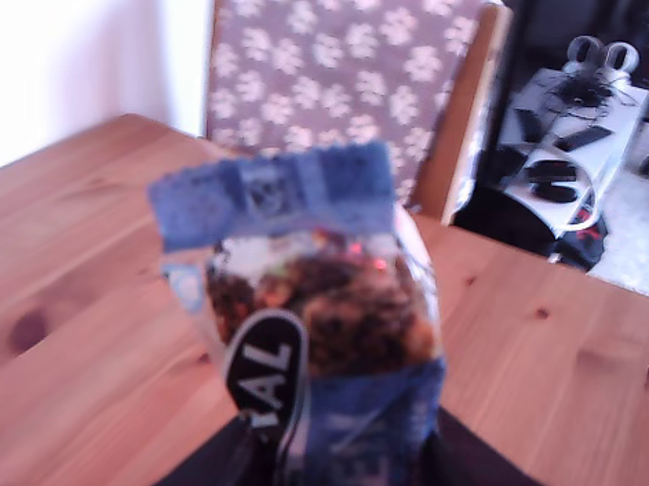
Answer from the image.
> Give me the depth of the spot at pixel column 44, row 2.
Seen from the camera, the spot at pixel column 44, row 2 lies at a depth of 623 mm.
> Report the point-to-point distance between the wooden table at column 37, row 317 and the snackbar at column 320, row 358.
The wooden table at column 37, row 317 and the snackbar at column 320, row 358 are 424 mm apart.
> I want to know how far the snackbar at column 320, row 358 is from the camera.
The snackbar at column 320, row 358 lies at roughly 95 mm from the camera.
